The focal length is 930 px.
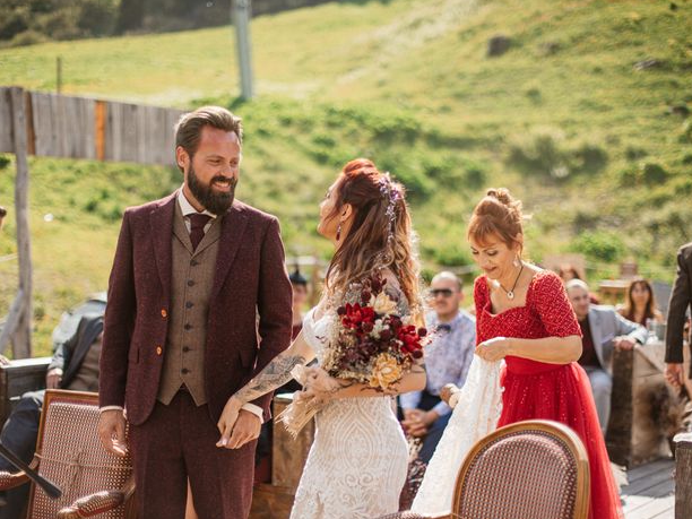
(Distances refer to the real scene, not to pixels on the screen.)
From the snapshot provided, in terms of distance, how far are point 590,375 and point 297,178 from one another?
18.7 m

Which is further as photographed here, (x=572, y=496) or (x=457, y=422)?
(x=457, y=422)

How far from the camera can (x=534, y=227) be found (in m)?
24.4

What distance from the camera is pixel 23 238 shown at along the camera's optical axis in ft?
28.5

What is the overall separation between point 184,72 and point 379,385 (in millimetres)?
25983

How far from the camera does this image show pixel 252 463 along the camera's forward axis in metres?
3.29

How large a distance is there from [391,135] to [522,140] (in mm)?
3912

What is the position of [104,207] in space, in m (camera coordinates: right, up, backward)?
(-5.31, 1.14, -20.42)

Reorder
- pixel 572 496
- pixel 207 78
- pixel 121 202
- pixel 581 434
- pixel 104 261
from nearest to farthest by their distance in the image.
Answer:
pixel 572 496 → pixel 581 434 → pixel 104 261 → pixel 121 202 → pixel 207 78

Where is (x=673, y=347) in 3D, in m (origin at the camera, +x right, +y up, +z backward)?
(1.97, -0.53, -5.60)

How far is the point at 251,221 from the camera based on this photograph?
127 inches

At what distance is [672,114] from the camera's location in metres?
27.7

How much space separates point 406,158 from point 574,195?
15.9 feet

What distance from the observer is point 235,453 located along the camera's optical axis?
315cm

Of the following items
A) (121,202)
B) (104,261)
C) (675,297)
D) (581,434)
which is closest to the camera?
(581,434)

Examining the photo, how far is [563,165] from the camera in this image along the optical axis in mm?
26947

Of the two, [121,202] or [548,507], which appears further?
[121,202]

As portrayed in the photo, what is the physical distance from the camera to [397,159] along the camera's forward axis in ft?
87.2

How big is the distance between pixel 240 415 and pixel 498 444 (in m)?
0.84

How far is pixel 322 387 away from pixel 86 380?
306cm

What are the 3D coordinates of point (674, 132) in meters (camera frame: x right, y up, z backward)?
(9.56, 3.69, -27.07)

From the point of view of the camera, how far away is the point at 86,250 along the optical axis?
1797 cm

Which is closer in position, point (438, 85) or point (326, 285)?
point (326, 285)
